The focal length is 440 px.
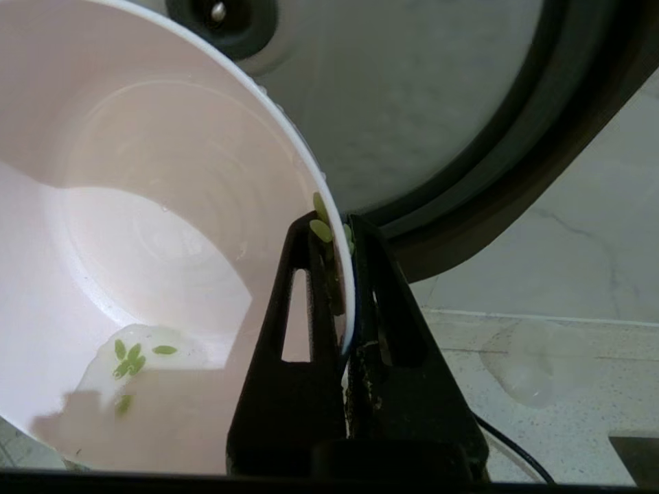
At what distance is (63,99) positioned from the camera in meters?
0.152

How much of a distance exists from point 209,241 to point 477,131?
7.91 inches

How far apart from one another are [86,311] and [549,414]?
1.439 feet

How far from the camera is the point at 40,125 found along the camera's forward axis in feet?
0.515

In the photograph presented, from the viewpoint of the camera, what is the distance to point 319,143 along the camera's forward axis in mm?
292

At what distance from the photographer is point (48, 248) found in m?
0.180

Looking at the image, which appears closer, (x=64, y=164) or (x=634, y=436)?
(x=64, y=164)

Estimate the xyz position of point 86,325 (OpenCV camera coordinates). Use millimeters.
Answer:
(-107, 35, 187)

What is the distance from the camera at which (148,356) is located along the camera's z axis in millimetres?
186

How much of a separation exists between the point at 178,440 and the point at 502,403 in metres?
0.372

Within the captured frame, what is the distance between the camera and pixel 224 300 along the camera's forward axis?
0.612ft

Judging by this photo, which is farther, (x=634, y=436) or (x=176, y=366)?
(x=634, y=436)

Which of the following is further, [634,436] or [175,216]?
[634,436]

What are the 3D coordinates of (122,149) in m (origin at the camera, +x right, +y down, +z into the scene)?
(-0.083, -0.039, 0.170)

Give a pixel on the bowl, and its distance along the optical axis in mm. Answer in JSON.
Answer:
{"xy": [57, 227], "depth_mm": 181}

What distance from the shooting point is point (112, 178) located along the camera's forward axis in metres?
0.177

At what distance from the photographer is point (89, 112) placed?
160 mm

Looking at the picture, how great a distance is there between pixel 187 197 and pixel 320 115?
13.6 cm
